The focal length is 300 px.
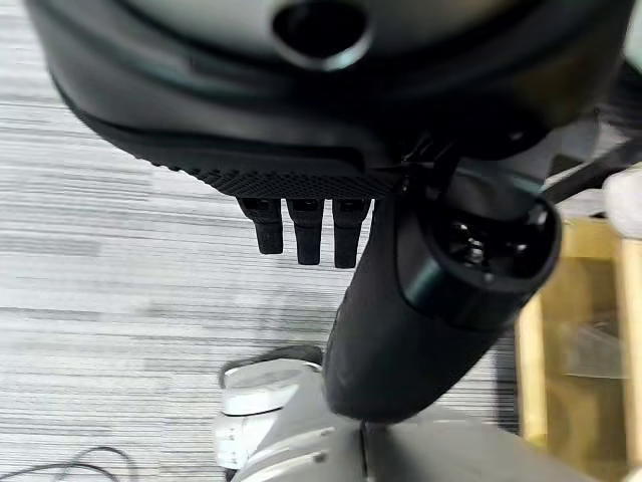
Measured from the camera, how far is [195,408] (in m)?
0.507

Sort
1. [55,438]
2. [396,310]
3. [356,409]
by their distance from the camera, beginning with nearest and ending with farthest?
[396,310]
[356,409]
[55,438]

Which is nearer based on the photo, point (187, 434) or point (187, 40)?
point (187, 40)

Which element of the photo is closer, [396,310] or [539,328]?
[396,310]

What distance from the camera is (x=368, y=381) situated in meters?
0.075

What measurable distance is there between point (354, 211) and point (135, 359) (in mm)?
552

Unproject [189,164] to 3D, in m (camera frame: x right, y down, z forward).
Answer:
(-0.030, -0.018, 0.061)

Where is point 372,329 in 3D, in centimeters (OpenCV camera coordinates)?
(0.8, 1.7, 6.8)

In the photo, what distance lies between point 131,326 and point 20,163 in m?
0.359

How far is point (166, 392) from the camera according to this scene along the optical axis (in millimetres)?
505

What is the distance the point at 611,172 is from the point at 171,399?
2.287ft

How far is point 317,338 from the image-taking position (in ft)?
1.791

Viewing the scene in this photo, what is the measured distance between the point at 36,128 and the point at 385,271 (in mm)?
774

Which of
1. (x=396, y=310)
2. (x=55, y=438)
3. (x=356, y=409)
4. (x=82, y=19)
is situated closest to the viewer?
(x=82, y=19)

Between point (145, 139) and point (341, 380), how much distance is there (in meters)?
0.072

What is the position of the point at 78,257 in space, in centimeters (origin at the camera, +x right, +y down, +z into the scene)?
(-44.5, 0.9, 52.0)

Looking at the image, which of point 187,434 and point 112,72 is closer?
point 112,72

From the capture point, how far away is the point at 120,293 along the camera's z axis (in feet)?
1.705

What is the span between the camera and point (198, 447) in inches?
19.58

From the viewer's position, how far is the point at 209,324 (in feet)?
1.743

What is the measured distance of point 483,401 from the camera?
1.827ft

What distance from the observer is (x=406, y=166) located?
5.8 cm

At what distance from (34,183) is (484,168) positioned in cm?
74.4
